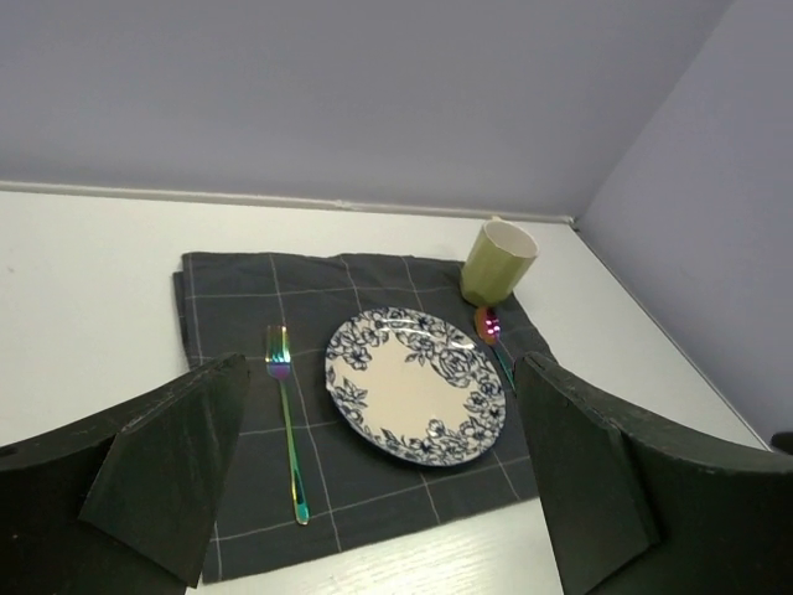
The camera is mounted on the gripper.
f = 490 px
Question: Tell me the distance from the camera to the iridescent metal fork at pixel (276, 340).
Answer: ~53.3 cm

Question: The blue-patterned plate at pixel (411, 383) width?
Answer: ~21.3 cm

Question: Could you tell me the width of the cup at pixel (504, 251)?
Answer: ~7.6 cm

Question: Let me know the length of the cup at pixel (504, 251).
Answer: ~12.5 cm

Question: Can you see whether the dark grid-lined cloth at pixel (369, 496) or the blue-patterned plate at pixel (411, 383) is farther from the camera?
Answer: The blue-patterned plate

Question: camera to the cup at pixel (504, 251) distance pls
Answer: ~62.6 cm

